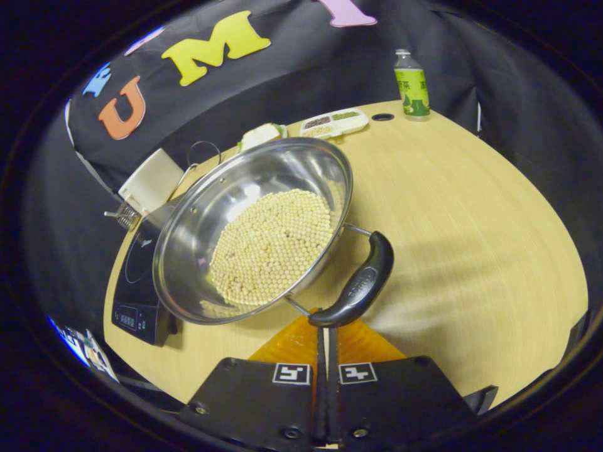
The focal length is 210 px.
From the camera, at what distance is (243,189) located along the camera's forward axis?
0.31m

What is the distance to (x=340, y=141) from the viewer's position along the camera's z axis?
370 millimetres

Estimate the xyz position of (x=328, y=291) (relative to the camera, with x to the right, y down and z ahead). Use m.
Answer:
(0.025, 0.071, 0.181)

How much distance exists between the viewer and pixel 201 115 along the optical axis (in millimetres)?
585

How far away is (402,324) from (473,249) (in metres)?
0.11

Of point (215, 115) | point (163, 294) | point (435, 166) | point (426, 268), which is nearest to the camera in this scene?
point (426, 268)

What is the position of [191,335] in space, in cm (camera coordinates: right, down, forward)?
(-16.7, 17.7, 22.2)

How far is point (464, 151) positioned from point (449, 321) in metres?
0.28

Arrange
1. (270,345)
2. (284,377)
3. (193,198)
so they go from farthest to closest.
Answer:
1. (193,198)
2. (270,345)
3. (284,377)

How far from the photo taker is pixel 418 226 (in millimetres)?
185

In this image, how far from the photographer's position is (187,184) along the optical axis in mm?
593

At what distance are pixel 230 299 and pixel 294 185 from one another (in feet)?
0.62

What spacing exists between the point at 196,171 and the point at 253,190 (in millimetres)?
480

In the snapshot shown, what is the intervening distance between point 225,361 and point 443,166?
323 millimetres

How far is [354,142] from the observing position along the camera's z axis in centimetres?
34.7

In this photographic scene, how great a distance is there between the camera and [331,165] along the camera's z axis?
0.700 feet

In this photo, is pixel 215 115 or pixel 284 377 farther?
pixel 215 115

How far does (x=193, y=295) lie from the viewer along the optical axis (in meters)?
0.21

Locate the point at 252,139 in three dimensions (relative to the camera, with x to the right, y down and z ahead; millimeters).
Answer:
(-140, -266, 497)

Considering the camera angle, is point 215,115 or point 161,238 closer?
point 161,238

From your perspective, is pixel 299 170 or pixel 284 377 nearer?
pixel 284 377

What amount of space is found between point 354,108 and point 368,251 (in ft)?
1.53

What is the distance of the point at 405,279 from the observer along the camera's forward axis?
157mm
